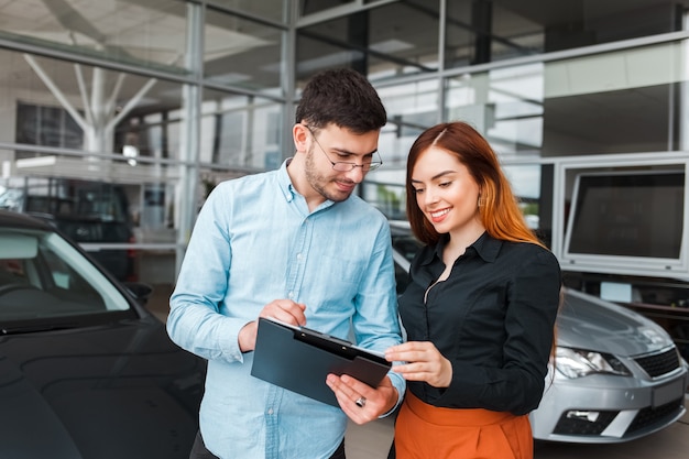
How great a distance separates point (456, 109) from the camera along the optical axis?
7625 mm

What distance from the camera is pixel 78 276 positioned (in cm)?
310

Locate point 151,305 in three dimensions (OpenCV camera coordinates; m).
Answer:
(-2.40, 0.94, 7.80)

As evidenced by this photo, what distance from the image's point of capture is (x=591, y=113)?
6.36 metres

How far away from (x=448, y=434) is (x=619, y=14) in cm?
598

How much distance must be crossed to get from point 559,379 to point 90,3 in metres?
6.96

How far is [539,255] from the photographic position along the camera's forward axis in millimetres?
1517

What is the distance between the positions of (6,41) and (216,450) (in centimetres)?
684

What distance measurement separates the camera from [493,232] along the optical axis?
160 cm

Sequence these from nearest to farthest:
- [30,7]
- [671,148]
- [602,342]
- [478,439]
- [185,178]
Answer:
1. [478,439]
2. [602,342]
3. [671,148]
4. [30,7]
5. [185,178]

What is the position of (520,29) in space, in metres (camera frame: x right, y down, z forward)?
(1.96, -2.24, 7.03)

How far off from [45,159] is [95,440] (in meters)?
6.18

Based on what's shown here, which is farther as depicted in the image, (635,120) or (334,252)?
(635,120)

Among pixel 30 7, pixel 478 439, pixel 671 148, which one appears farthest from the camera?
pixel 30 7

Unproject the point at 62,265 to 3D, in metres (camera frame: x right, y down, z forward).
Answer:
(-1.41, 0.18, 3.15)

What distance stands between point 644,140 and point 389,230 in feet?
16.9

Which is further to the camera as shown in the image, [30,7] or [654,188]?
[30,7]

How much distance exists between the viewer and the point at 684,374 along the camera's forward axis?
3.99m

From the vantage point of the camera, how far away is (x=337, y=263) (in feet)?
5.11

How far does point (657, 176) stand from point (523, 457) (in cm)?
515

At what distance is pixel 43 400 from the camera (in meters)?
2.01

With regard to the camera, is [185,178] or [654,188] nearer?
[654,188]

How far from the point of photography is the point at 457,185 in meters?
1.59
